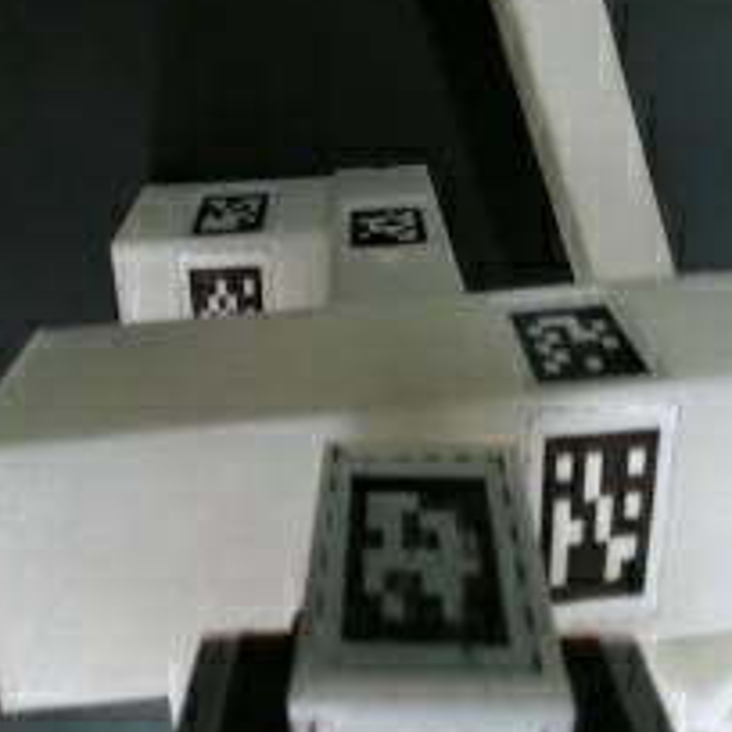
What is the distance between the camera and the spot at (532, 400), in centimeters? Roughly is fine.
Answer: 10 cm, roughly.
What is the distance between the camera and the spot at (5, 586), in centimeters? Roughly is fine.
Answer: 10 cm, roughly.
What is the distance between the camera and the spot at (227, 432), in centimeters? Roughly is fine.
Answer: 9 cm, roughly.
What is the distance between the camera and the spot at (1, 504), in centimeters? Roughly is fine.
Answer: 9 cm, roughly.
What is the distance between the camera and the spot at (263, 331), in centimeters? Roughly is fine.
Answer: 11 cm, roughly.
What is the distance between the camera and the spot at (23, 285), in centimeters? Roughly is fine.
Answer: 19 cm, roughly.
